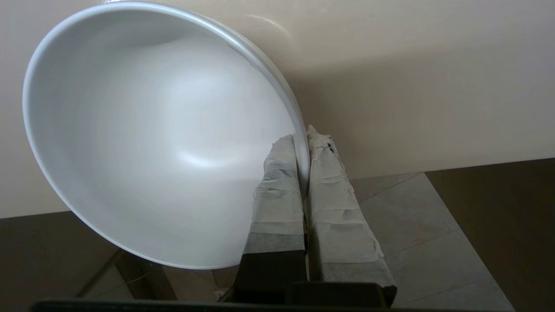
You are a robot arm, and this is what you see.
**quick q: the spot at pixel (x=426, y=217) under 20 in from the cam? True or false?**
False

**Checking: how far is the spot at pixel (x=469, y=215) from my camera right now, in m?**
0.543 m

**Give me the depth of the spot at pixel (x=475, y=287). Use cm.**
135.9 cm

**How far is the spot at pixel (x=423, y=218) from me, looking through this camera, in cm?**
123.1 cm

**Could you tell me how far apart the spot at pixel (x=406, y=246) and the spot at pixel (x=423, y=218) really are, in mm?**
173 mm

